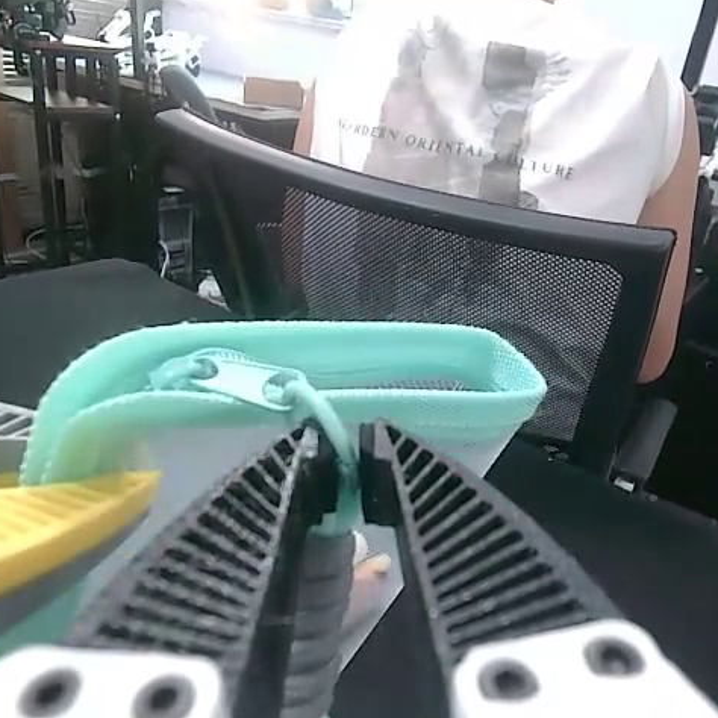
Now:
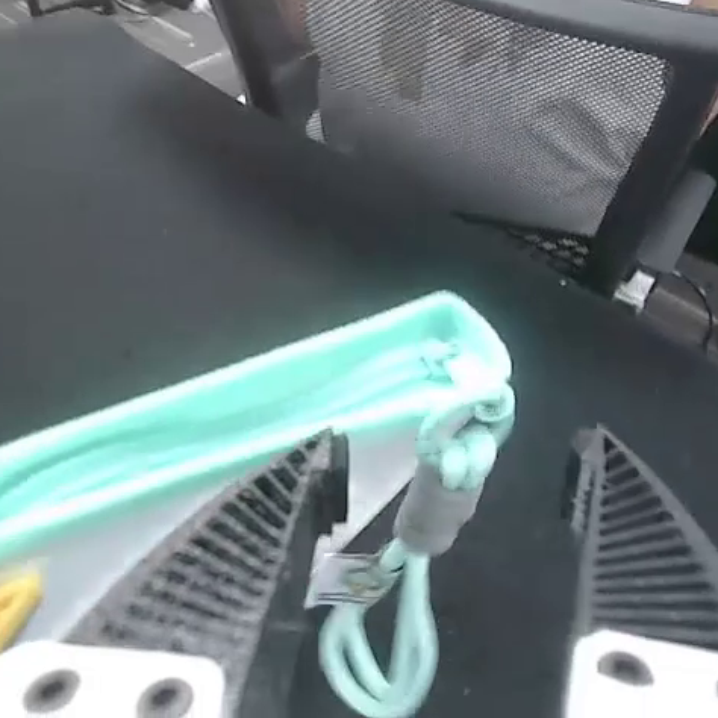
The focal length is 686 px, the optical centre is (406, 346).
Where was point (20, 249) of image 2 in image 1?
hidden
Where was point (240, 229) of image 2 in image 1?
hidden
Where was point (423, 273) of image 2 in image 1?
hidden
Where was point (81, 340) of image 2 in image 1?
hidden
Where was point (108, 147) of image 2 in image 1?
hidden
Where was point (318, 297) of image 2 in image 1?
hidden
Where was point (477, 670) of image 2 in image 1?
out of view
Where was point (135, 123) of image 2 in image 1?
hidden
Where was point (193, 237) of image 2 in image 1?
hidden
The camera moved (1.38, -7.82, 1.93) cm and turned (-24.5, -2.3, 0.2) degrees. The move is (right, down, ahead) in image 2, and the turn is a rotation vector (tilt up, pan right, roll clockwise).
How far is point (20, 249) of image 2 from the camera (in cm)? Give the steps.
Same point in image 1: hidden, so can't triangulate
Depth ≈ 43.5 cm
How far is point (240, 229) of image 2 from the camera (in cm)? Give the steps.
Same point in image 1: hidden, so can't triangulate
Depth ≈ 46.8 cm
